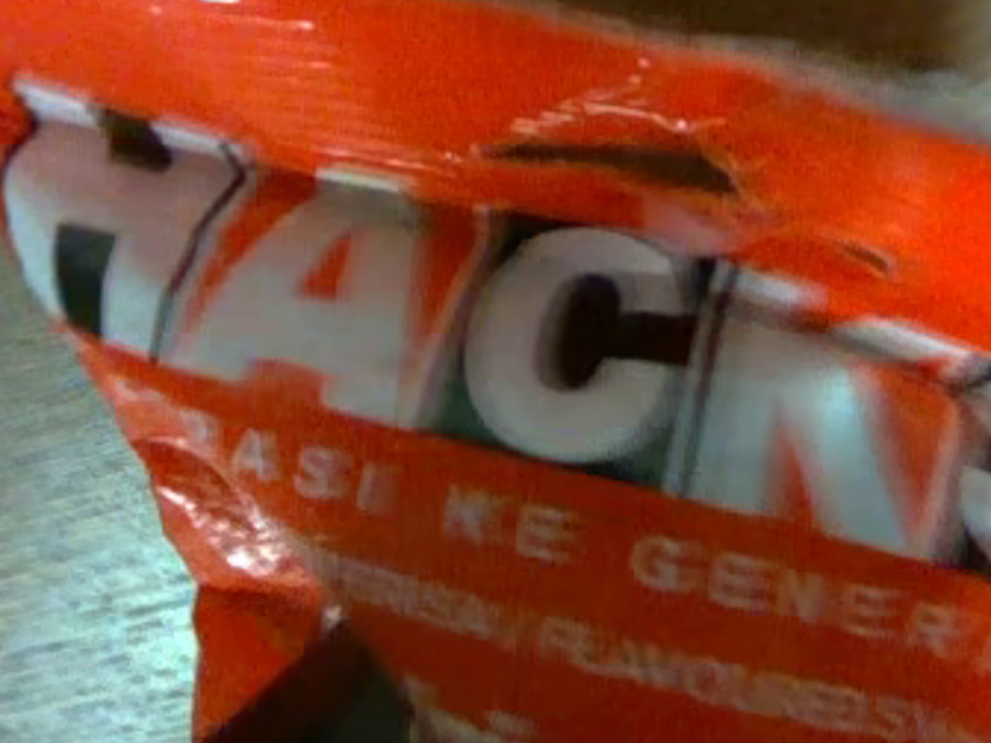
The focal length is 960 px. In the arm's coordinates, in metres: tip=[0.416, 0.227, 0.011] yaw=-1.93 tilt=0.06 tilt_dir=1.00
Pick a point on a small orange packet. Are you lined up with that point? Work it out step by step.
Small orange packet: at (794, 428)
Spot straight below the gripper: (634, 523)
Gap right in the image ≈ 0.014 m
Gap up in the image ≈ 0.030 m
Image right, in the arm's axes = (cos(yaw), sin(yaw)) = (cos(-1.93), sin(-1.93)) = (-0.352, -0.936)
Image up, in the arm's axes = (-sin(yaw), cos(yaw)) = (0.936, -0.352)
Move = gap right · image right + gap up · image up = 0.014 · (-0.352, -0.936) + 0.030 · (0.936, -0.352) = (0.023, -0.024) m
Goal = tip + move = (0.416, 0.227) + (0.023, -0.024) = (0.439, 0.203) m
Distance to move = √(0.023² + (-0.024)²) = 0.033 m
Lined up (within 0.02 m)? 0.033 ≥ 0.02, so no
